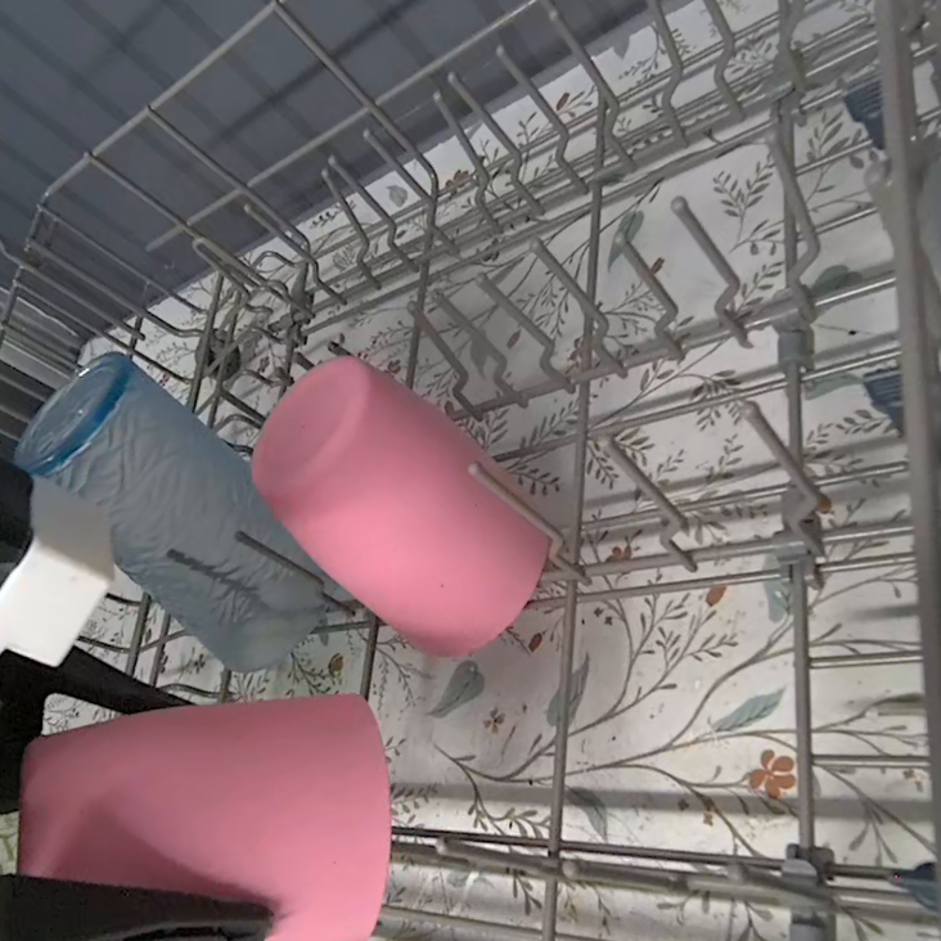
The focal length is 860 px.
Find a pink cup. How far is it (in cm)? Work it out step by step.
Location: (364, 462)
Edge pixels: (282, 401), (519, 612)
Size in the image = √((519 - 282)² + (612 - 401)²) = 317 px
True size ≈ 11.8 cm
Depth = focal length · true size / size in the image = 860 · 11.8 / 317 = 32.0 cm
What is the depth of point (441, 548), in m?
0.315
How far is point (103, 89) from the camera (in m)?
0.637
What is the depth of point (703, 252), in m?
0.405
